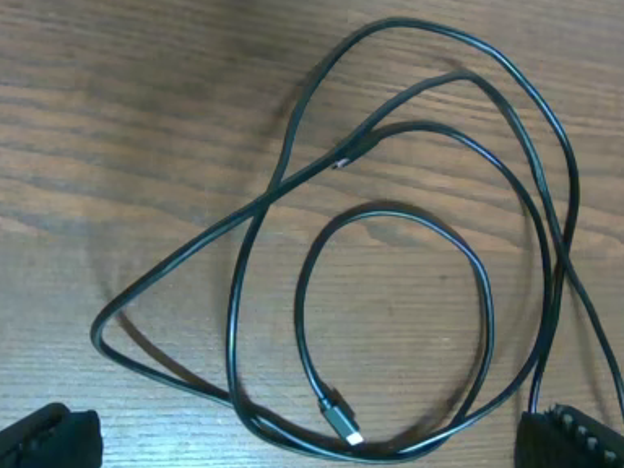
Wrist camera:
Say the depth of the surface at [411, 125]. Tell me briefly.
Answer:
I'd estimate 30.5 centimeters.
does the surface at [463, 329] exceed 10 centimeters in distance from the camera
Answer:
Yep
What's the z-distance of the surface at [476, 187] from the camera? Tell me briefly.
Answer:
Around 31.6 centimeters.
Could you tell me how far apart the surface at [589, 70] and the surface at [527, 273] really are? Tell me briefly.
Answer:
Roughly 14.3 centimeters.
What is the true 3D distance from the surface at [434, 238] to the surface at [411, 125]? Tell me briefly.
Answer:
Looks like 6.6 centimeters.
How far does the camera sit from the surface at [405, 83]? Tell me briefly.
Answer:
I'd estimate 30.8 centimeters.
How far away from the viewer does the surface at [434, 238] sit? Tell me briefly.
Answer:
30.5 centimeters or so.
